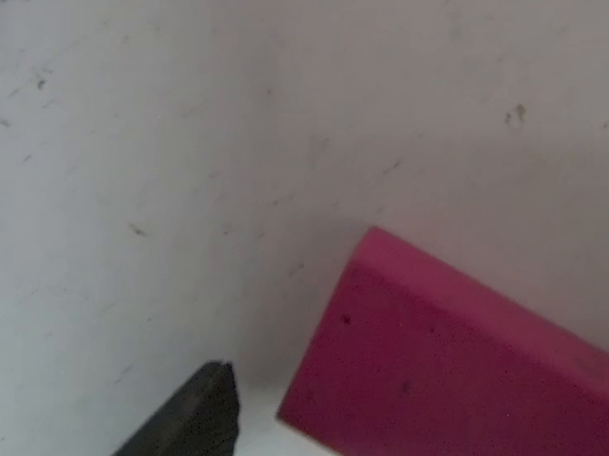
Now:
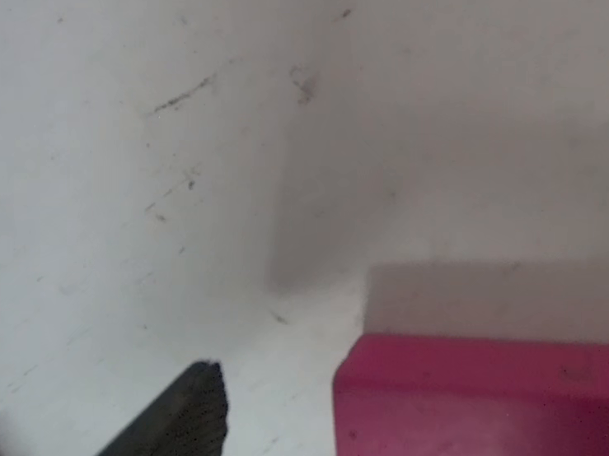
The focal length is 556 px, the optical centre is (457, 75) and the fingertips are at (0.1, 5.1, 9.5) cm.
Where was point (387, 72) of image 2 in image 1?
out of view
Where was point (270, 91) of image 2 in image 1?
out of view
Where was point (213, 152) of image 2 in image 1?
[68, 48]
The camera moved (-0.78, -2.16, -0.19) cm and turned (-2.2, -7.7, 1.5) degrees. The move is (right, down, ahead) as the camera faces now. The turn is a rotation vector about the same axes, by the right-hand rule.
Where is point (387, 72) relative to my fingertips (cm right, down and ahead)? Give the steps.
Match in image 1: out of view, so can't triangulate
Depth ≈ 10.4 cm
Right of the camera = (x − centre x) × depth / focal length = (387 − 457) × 10.4 / 556 = -1.3 cm
Down from the camera = (y − centre y) × depth / focal length = (72 − 75) × 10.4 / 556 = -0.1 cm
From the fingertips = (right, down, depth) − fingertips = (-1.3, -0.1, 10.4) − (0.1, 5.1, 9.5) = (-1.4, -5.2, 0.9) cm
If I closed now, would that point be between the fingertips? no
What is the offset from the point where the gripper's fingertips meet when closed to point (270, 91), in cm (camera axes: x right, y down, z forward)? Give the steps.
Match in image 1: out of view, so can't triangulate
Depth ≈ 10.9 cm
Right of the camera = (x − centre x) × depth / focal length = (270 − 457) × 10.9 / 556 = -3.7 cm
Down from the camera = (y − centre y) × depth / focal length = (91 − 75) × 10.9 / 556 = 0.3 cm
From the fingertips = (right, down, depth) − fingertips = (-3.7, 0.3, 10.9) − (0.1, 5.1, 9.5) = (-3.8, -4.8, 1.4) cm
If I closed now, would that point be between the fingertips? no
